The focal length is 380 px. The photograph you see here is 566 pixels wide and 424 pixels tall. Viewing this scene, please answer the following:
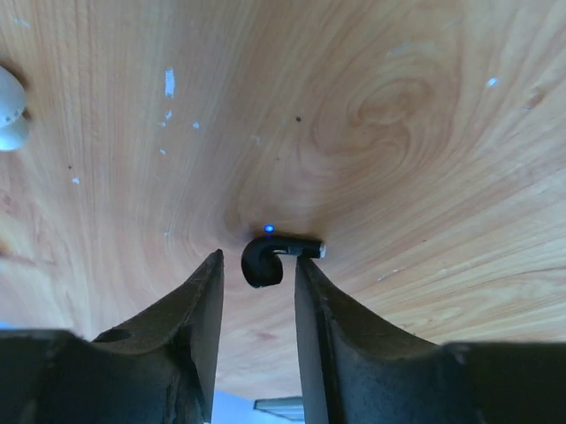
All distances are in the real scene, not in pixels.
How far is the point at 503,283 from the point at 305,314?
0.071 m

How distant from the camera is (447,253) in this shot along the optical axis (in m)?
0.125

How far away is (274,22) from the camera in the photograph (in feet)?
0.235

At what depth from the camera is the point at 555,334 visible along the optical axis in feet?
0.521

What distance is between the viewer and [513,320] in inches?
6.12

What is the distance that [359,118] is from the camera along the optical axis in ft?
0.285

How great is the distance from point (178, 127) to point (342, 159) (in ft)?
0.145

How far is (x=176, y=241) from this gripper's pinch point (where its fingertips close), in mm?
38

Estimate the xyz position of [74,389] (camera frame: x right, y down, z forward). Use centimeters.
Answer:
(-1.9, 1.7, 3.4)

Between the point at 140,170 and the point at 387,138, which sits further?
the point at 140,170

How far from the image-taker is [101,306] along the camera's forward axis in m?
0.284

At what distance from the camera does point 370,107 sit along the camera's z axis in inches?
3.30

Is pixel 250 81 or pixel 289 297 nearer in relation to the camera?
pixel 250 81

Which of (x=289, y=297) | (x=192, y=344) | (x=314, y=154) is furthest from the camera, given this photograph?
(x=289, y=297)

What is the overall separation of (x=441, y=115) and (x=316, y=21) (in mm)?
33

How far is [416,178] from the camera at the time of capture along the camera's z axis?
0.099 metres

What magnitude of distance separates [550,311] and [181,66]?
151mm

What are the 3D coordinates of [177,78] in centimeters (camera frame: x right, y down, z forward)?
(-2.4, -3.1, 8.7)

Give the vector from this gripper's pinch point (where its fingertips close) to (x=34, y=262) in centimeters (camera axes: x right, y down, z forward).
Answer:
(-14.6, 1.3, 8.1)

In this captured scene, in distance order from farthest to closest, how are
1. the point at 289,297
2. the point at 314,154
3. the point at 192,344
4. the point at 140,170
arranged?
1. the point at 289,297
2. the point at 140,170
3. the point at 314,154
4. the point at 192,344

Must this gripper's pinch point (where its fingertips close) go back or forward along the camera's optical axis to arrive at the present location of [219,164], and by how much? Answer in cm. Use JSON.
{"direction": "back", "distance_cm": 3.8}

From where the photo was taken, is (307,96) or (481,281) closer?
(307,96)

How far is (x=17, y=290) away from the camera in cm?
30.4

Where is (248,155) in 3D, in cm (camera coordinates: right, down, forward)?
(-0.9, -1.5, 10.5)

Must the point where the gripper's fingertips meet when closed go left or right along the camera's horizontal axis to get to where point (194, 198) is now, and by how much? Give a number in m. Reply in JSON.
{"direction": "left", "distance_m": 0.021}

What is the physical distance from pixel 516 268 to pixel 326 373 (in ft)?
0.263

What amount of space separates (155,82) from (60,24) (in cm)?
2.3
